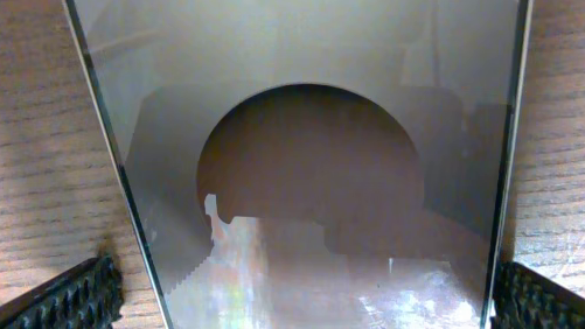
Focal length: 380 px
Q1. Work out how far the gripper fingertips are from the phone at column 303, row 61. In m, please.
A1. 0.055 m.

